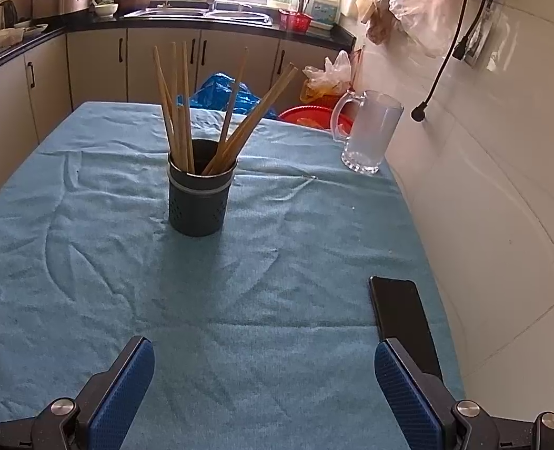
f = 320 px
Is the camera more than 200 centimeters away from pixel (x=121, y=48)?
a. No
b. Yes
a.
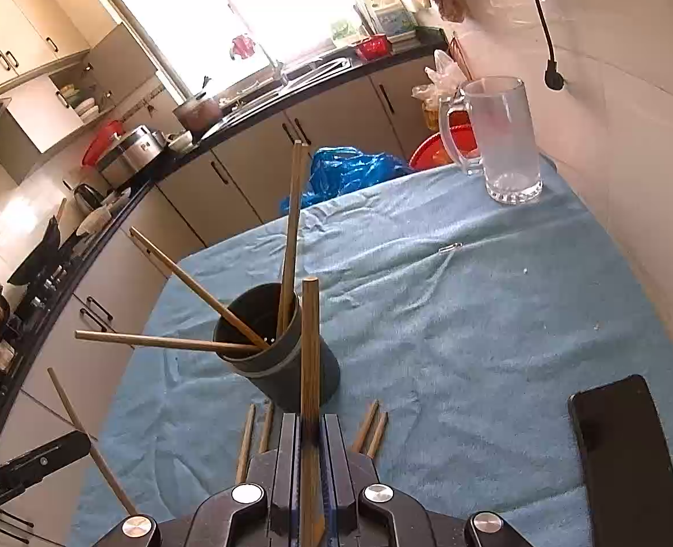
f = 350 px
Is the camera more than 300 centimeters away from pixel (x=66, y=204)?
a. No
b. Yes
a.
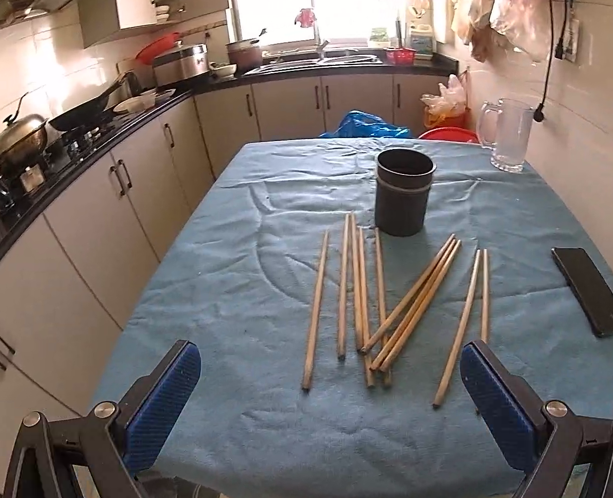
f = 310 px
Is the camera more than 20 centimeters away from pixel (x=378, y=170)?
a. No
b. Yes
b.
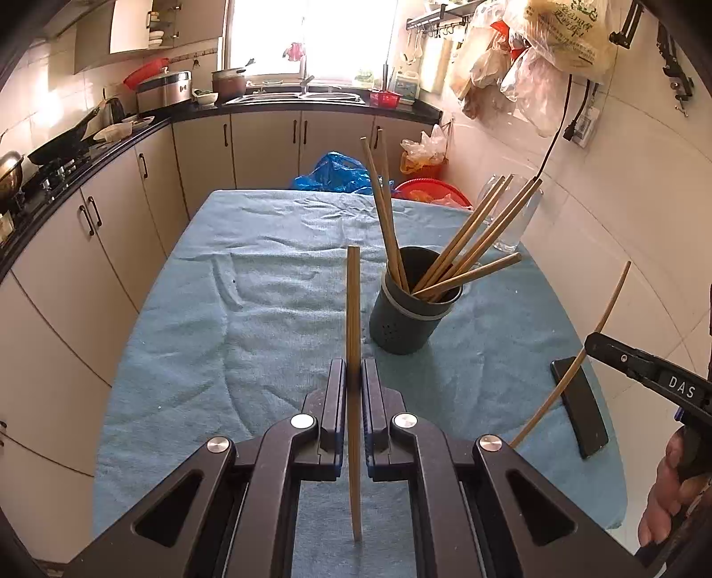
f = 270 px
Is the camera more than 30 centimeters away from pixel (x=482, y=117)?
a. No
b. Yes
b.
